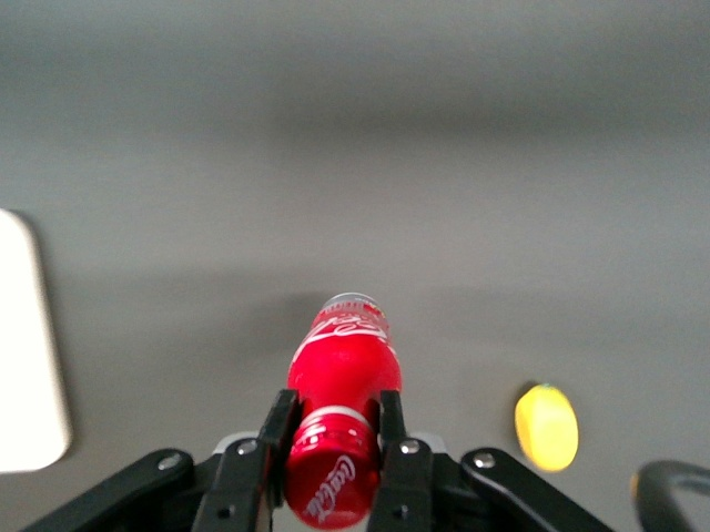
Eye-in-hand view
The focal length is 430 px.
depth to the bottle at pixel (342, 366) = 0.16m
depth to the surface at (437, 471) = 0.10m
depth to the surface at (223, 392) = 0.43m
depth to the surface at (281, 478) = 0.13m
depth to the surface at (162, 200) = 0.39m
depth to the surface at (109, 206) = 0.39m
distance camera to the surface at (661, 184) = 0.40m
the surface at (166, 120) z distance from camera = 0.38m
